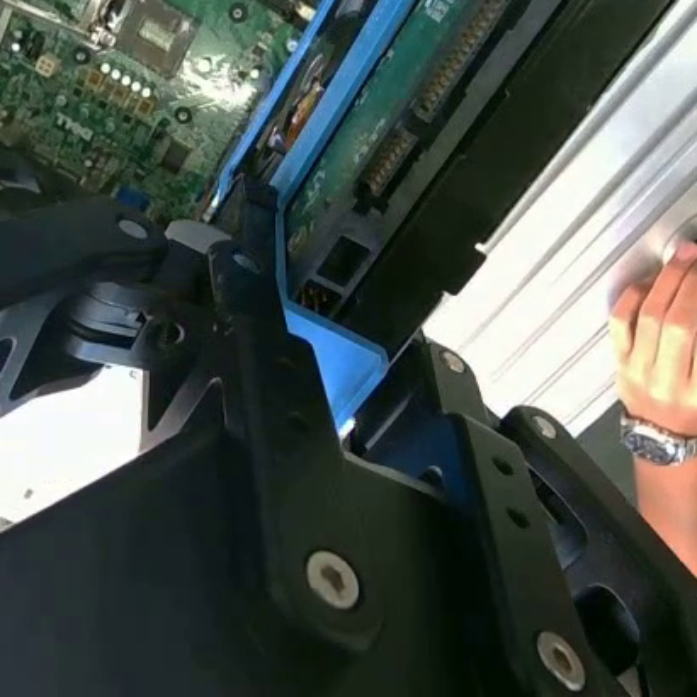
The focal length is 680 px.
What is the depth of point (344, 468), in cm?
8.1
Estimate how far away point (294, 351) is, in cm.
9.8
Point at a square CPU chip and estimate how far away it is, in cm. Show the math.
Pixel: (157, 34)
Edges: (127, 17), (186, 50)
Span in pixels = √((186 − 127)² + (50 − 17)²) = 68 px
Physical span ≈ 4.1 cm
Distance = focal length × physical span / span in pixels = 680 × 4.1 / 68 = 41.0 cm
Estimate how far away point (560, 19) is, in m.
0.108
